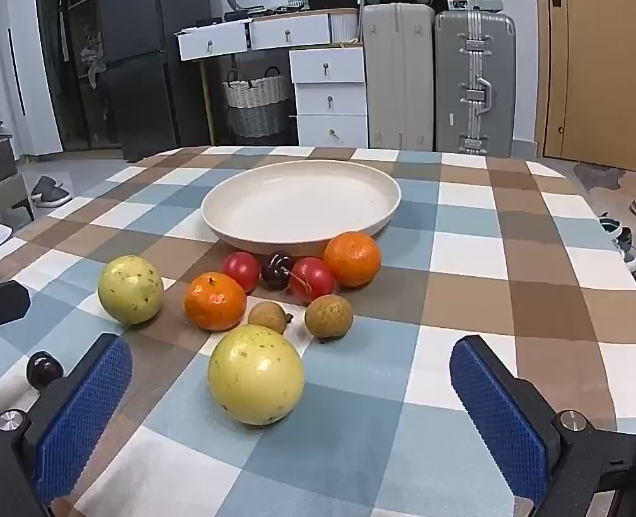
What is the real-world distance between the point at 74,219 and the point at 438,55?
1574mm

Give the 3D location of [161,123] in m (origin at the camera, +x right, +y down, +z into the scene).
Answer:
(-0.951, -0.820, 2.124)

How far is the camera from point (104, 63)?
203.8 centimetres

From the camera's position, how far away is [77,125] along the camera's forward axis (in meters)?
2.564

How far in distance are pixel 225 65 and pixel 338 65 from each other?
77.8cm

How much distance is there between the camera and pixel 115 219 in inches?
18.00

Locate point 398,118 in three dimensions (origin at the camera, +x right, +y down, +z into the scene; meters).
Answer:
(0.389, -0.655, 1.720)

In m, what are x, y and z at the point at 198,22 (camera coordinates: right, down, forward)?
(-0.692, -1.395, 1.907)

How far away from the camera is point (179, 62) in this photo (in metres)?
1.946

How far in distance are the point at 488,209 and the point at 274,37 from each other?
1.695 metres

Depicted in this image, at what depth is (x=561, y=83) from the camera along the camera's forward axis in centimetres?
176.1

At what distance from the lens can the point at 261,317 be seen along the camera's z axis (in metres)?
0.252

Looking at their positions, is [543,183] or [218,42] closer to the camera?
[543,183]

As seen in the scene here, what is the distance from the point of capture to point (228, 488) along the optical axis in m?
0.170

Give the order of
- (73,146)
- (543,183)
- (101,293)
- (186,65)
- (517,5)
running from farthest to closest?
(73,146) → (186,65) → (517,5) → (543,183) → (101,293)

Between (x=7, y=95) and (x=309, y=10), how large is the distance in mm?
3039

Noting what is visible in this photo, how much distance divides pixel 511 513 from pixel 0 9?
424.1 cm

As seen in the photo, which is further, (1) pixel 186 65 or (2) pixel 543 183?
(1) pixel 186 65

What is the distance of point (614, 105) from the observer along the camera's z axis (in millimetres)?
1701

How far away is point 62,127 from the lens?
103.39 inches

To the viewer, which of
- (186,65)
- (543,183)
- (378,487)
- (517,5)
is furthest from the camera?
(186,65)

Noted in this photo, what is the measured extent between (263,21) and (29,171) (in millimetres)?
2440

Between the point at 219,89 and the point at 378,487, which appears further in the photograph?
the point at 219,89
